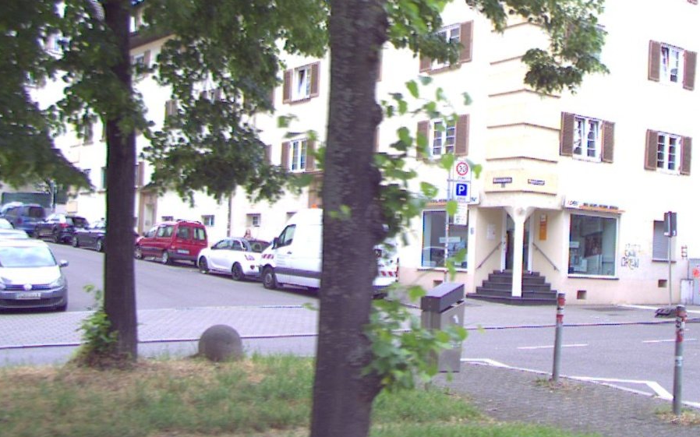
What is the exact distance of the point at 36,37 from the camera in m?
5.34

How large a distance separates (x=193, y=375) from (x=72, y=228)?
33536 millimetres

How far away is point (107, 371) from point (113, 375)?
7cm

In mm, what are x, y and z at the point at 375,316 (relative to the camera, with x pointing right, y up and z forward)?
(116, -416, 3361)

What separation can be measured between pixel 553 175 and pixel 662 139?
5581 mm

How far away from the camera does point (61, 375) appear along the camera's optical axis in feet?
22.3

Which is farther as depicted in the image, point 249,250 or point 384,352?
point 249,250

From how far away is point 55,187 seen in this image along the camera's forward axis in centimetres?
556

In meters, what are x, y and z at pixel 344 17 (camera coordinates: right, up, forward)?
(-0.02, 0.79, 3.18)

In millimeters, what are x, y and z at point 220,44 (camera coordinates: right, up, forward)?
(-1000, 1295, 6069)

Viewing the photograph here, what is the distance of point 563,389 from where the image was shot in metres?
7.73

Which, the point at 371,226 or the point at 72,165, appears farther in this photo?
the point at 72,165

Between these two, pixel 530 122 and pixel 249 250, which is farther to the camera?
pixel 249 250

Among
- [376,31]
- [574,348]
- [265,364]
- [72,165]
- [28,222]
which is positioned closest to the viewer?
[376,31]

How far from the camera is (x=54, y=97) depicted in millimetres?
6170

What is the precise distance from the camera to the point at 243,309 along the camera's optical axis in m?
17.9

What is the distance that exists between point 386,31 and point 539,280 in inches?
878

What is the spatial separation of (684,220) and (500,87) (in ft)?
29.1

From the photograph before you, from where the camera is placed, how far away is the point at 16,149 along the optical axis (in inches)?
218

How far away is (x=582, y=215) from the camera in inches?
1035

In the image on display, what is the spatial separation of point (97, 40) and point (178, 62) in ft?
2.03

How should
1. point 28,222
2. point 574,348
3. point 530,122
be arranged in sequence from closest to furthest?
point 574,348 < point 530,122 < point 28,222

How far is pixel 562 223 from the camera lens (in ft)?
79.7
